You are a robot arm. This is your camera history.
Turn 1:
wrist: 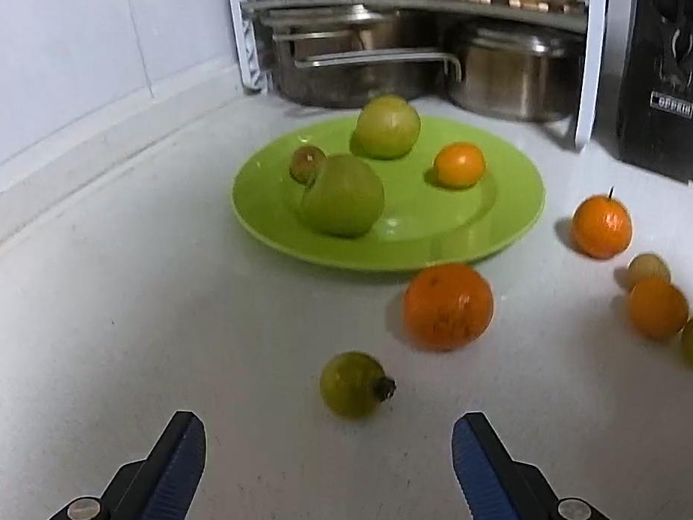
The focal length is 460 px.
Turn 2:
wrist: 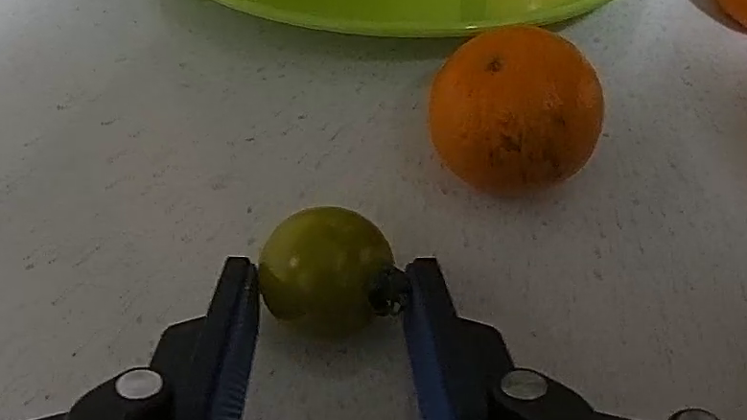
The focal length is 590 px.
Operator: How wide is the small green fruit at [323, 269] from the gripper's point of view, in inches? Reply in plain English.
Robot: Maybe 1.0 in.
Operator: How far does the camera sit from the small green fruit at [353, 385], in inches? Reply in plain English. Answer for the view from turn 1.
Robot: Estimated at 7.2 in.
